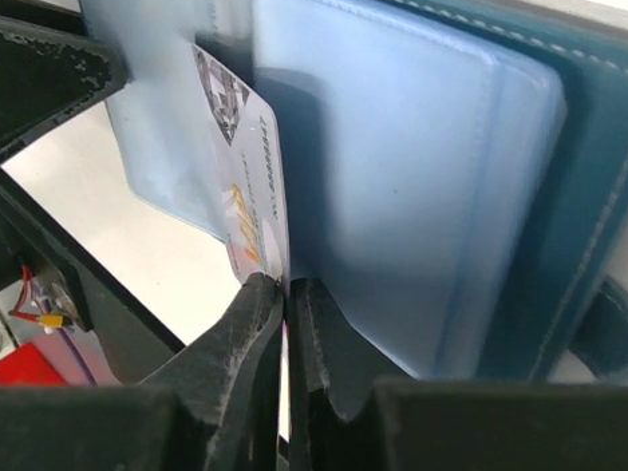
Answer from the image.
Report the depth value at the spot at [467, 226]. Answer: The spot at [467, 226] sits about 103 millimetres away.
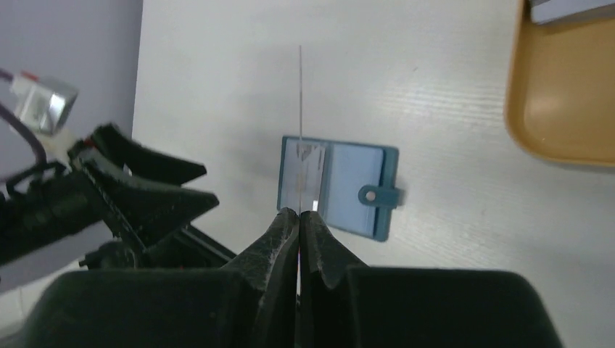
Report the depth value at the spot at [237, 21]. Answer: The spot at [237, 21] sits about 475 millimetres away.
